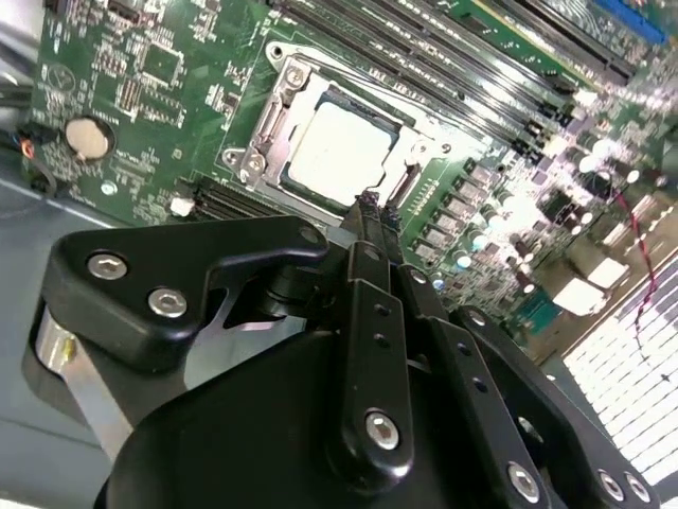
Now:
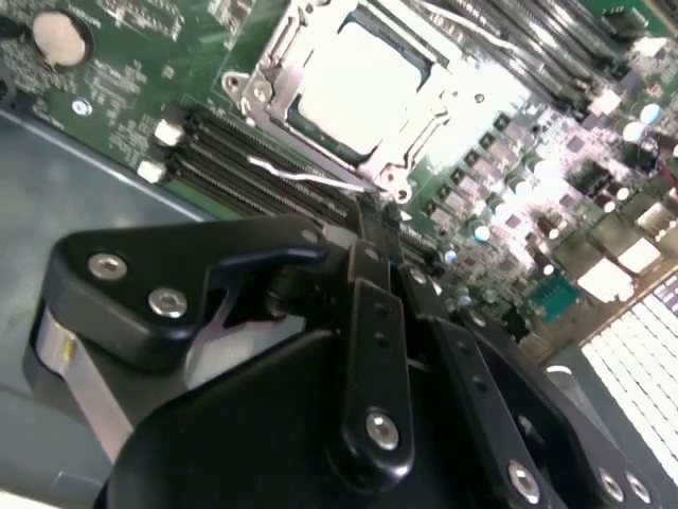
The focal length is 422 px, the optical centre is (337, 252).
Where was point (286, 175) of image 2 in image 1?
hidden
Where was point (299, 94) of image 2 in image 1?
[288, 162]
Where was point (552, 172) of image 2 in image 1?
[521, 203]
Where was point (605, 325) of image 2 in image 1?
[583, 335]
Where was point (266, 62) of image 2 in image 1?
[257, 139]
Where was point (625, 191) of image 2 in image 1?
[588, 215]
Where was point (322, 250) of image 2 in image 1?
on the gripper
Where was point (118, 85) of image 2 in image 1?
[136, 168]
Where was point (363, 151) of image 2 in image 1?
[349, 203]
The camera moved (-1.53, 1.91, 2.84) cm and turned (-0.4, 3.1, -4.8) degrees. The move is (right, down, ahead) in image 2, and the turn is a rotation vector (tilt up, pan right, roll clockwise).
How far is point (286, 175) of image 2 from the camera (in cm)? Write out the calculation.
Match in image 1: hidden, so can't triangulate
Estimated depth ≈ 20.3 cm
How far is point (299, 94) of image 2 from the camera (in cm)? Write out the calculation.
Match in image 1: (288, 162)
Lens distortion: small
Corrected for the turn = (288, 162) rotated by (0.4, -3.1, 4.8) degrees = (273, 153)
Disparity in y = 153 − 94 = 59 px
Pixels from centre = 153 − 252 = -99 px
Depth = (focal length × move down − pixels from centre × move ahead) ÷ disparity = (422 × 1.91 − (-99) × 2.84) ÷ 59 = (806.02 − (-281.16)) ÷ 59 = 1087.18 ÷ 59 = 18.4 cm
